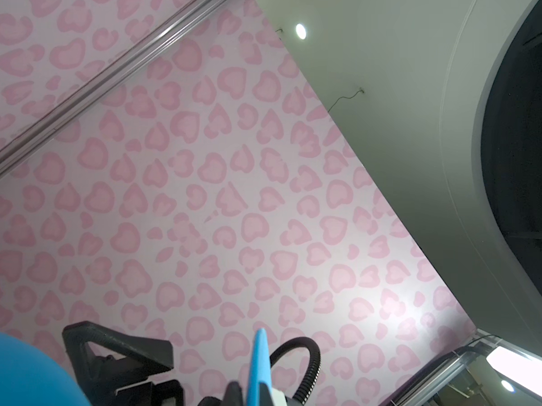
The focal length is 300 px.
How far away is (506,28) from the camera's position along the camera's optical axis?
1.477m

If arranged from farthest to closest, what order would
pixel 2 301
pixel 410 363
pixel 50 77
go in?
pixel 410 363, pixel 2 301, pixel 50 77

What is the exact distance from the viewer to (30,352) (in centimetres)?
10.0

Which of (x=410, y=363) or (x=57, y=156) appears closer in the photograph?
(x=57, y=156)

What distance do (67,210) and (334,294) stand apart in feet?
2.258

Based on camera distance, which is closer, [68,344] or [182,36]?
[68,344]

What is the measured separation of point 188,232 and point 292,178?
291mm

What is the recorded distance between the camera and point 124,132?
711mm

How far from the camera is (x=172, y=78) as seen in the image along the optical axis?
2.406ft

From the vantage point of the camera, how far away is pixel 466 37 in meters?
1.643

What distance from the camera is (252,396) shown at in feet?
0.259

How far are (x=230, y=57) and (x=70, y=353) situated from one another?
0.723 metres

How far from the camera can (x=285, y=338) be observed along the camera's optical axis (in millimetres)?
757

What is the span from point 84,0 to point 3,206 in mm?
474

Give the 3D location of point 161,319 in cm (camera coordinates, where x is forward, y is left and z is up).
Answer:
(71.1, 27.4, -27.3)

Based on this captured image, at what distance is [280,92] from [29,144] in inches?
23.49

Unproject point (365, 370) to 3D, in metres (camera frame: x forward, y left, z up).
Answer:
(0.777, -0.241, -0.408)

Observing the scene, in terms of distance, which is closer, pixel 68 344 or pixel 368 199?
pixel 68 344

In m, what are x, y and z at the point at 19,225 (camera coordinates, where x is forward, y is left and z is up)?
(0.663, 0.597, -0.050)

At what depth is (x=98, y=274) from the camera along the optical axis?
27.18 inches

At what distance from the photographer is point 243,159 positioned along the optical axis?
760mm

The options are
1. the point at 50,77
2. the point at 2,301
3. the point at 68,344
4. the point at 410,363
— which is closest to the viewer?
the point at 68,344

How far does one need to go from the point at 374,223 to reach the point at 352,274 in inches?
5.29
